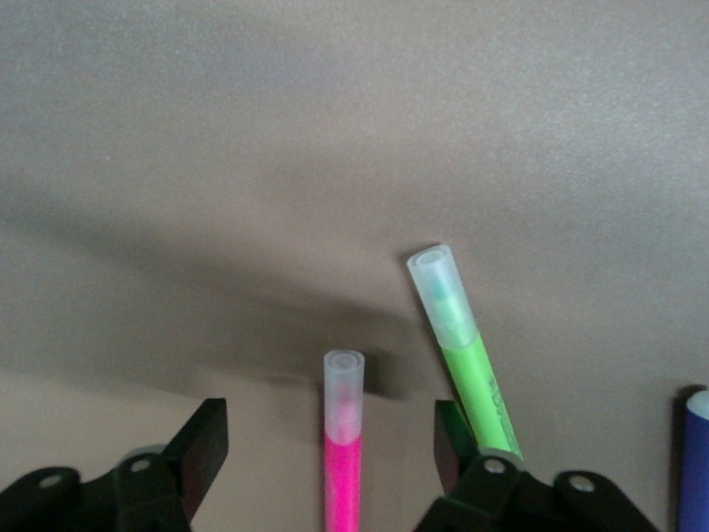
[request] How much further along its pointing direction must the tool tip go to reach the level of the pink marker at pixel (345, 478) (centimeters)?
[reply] 1.3
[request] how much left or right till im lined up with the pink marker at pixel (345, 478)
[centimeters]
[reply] 0.5 to the right
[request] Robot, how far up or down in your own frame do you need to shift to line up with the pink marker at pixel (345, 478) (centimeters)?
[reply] 2.6 down
